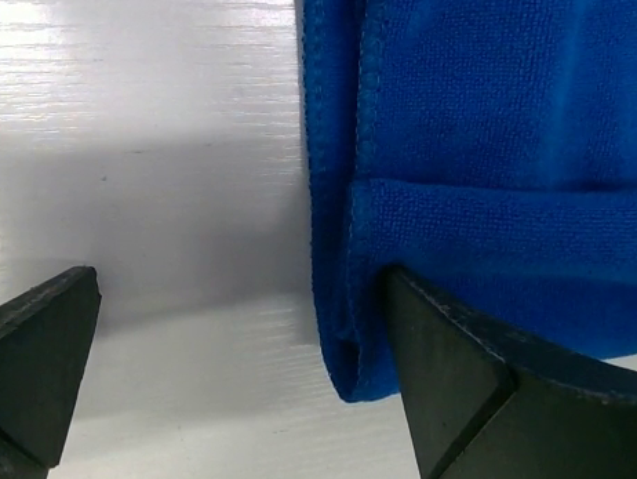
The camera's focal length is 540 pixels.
Input: Camera view: the blue towel at 501,24 left or right of the gripper?
Output: Right for the blue towel at 501,24.
Input: Project the fingertip-to-blue towel at 501,24 vector onto the approach axis: how long is it (millimetres)?
Output: That'd be 43mm.
